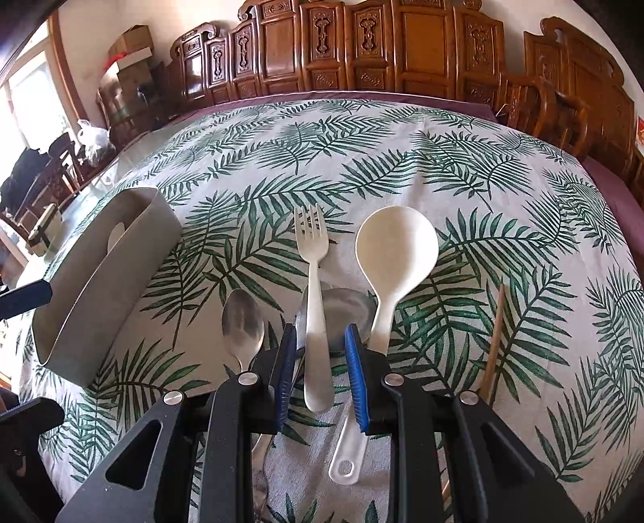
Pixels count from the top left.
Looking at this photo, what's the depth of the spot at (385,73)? 776 millimeters.
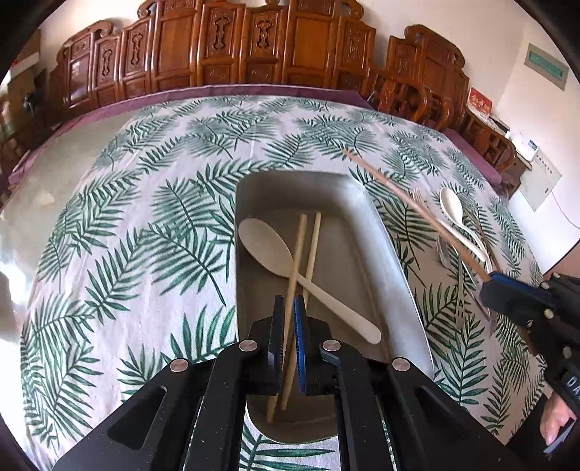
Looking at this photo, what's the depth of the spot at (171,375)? 61 millimeters.
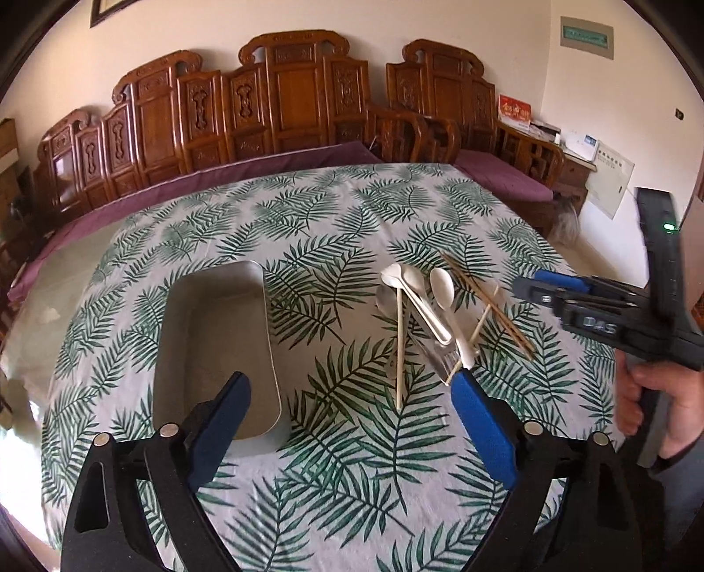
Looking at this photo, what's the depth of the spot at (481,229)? 462 millimeters.
